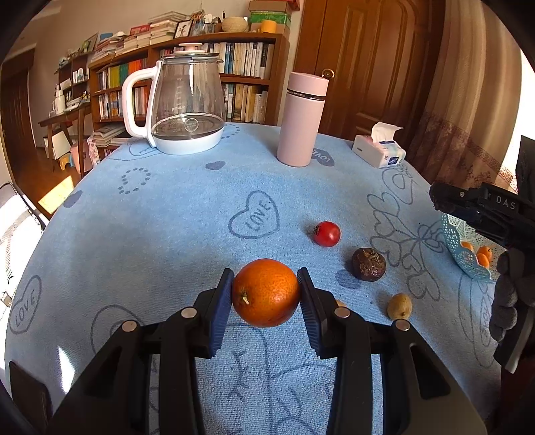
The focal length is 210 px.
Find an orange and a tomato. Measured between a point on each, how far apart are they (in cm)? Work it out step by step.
Orange: pixel (266, 295), depth ≈ 9.5 cm
Tomato: pixel (327, 233), depth ≈ 21.4 cm
Offset in the image plane ≈ 7.0 cm
Depth offset = 21.4 − 9.5 = 11.9 cm
Total distance = √(offset in the image plane² + depth offset²) = √(7.0² + 11.9²) = 13.8 cm
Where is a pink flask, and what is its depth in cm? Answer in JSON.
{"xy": [307, 89], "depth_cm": 26.3}
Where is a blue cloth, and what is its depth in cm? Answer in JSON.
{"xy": [149, 231], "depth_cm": 19.9}
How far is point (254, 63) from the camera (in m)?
0.855
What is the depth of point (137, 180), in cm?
25.7
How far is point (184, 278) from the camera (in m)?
0.171
